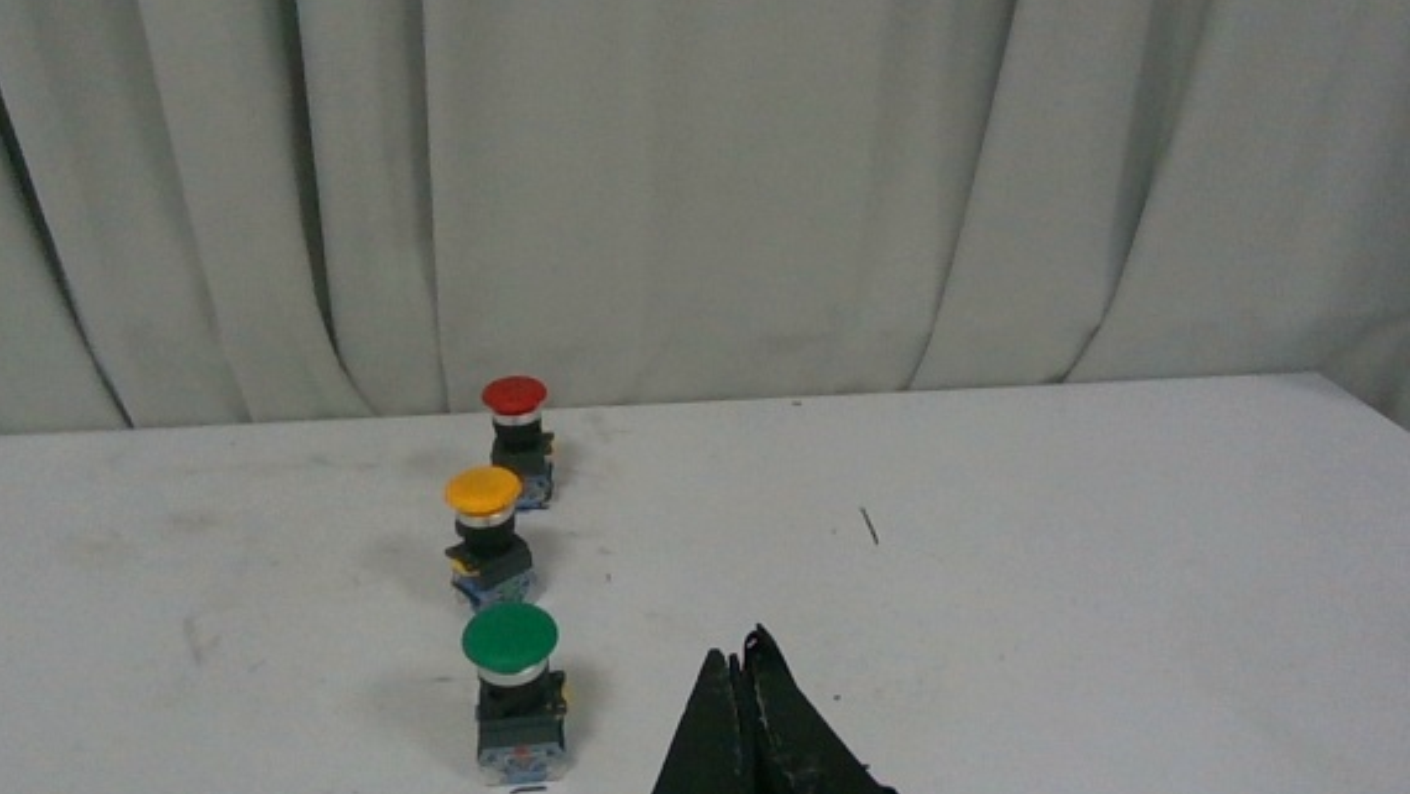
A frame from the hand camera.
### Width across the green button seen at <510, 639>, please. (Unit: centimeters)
I'd say 3.6 centimeters.

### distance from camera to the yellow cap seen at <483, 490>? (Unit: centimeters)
Its depth is about 48.3 centimeters.

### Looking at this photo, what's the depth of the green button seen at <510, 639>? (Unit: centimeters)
Roughly 39.1 centimeters.

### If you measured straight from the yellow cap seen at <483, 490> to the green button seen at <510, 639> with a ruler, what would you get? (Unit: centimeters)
That's roughly 11.0 centimeters.

